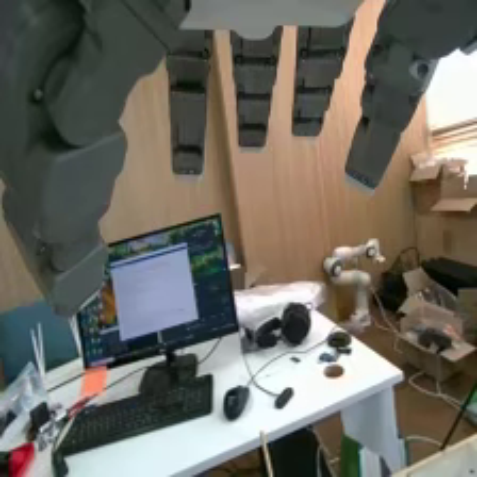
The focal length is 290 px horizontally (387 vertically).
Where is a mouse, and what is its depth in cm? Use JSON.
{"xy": [235, 399], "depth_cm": 79.7}
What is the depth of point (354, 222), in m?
2.95
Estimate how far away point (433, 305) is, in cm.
207.6
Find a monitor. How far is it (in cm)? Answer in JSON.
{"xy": [167, 290], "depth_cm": 102.2}
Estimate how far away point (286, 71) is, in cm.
262.5
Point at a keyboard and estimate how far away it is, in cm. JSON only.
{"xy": [99, 426], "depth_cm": 85.9}
